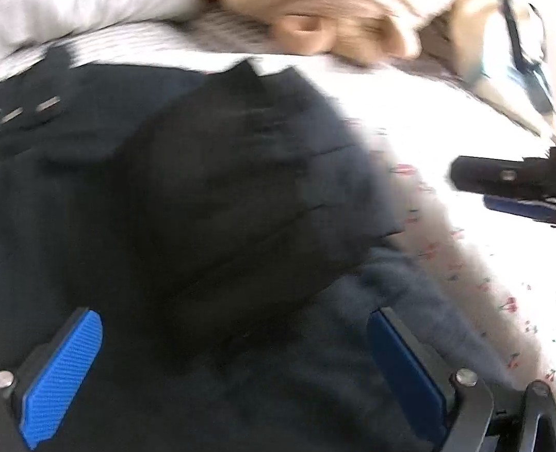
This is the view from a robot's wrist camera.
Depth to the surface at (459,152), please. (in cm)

30.2 centimeters

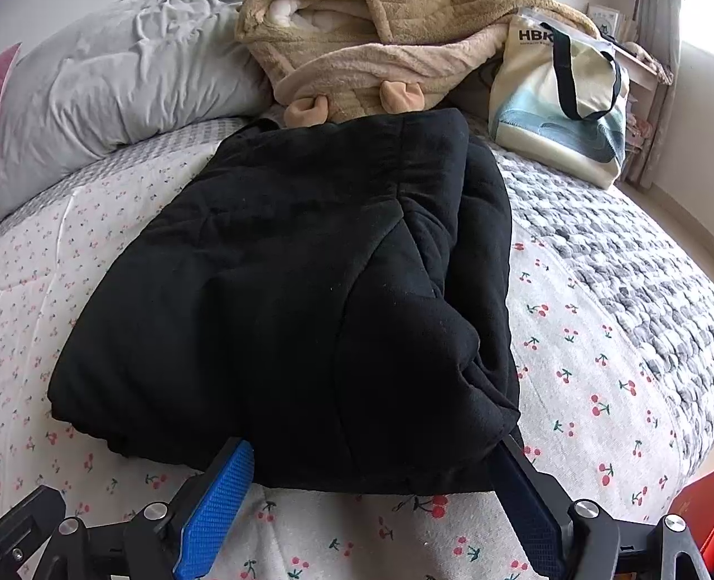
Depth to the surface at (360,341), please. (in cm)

10.5 centimeters

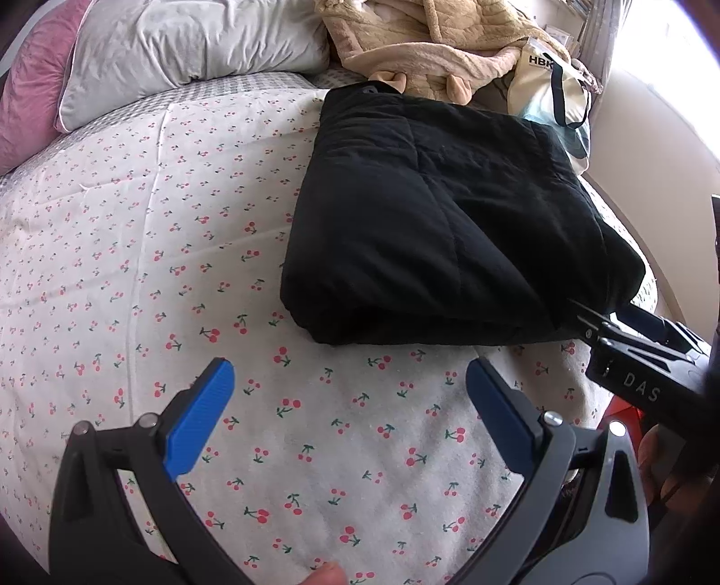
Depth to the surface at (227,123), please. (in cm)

35.5 centimeters

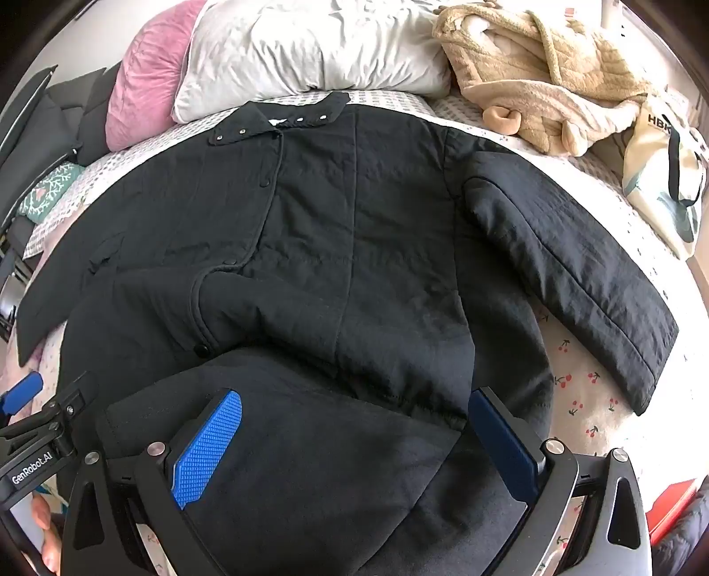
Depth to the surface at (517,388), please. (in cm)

16.5 centimeters

